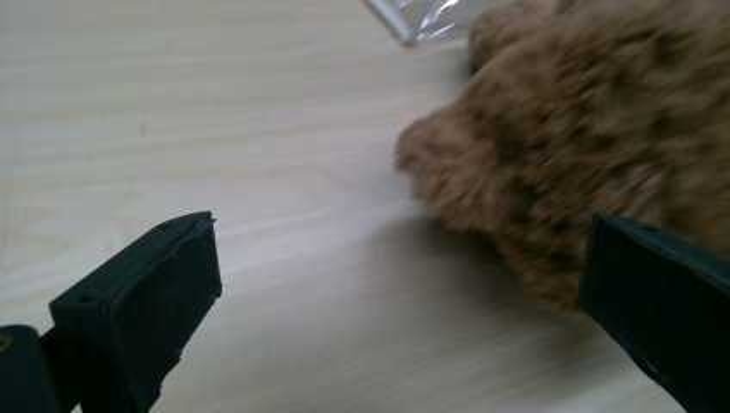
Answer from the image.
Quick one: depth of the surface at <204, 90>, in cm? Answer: The camera is 23 cm from the surface at <204, 90>.
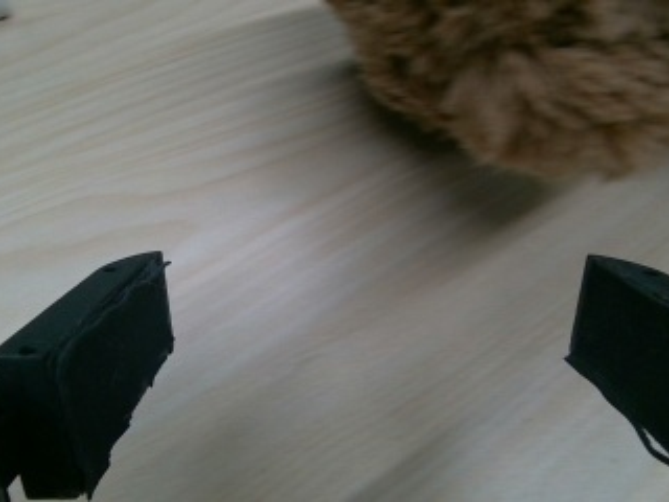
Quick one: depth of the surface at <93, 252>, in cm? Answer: The camera is 14 cm from the surface at <93, 252>.
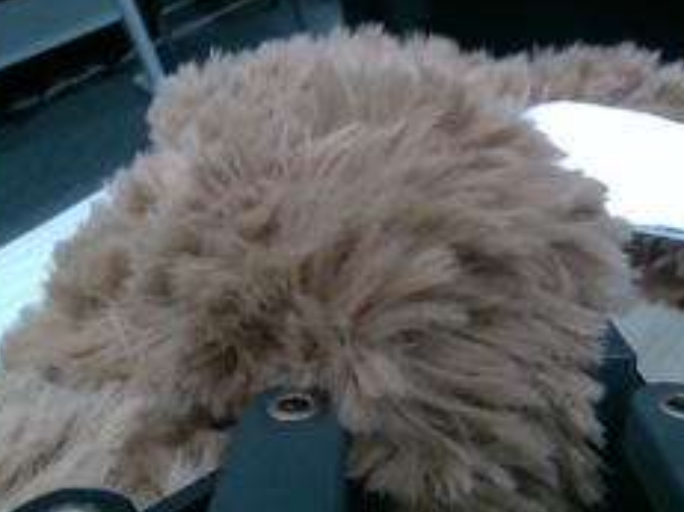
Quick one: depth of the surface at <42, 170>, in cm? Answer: The camera is 191 cm from the surface at <42, 170>.
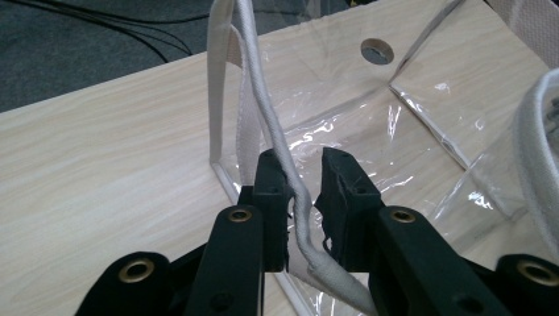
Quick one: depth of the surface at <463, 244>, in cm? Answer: The camera is 27 cm from the surface at <463, 244>.
